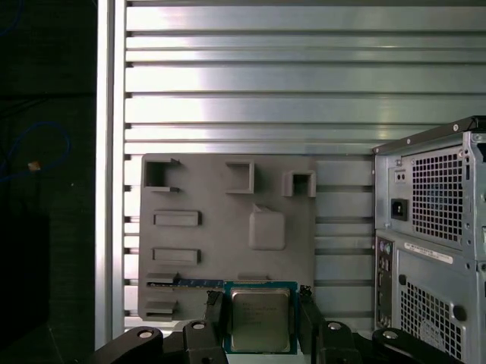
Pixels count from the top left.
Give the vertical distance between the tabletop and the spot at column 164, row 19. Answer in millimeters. 0
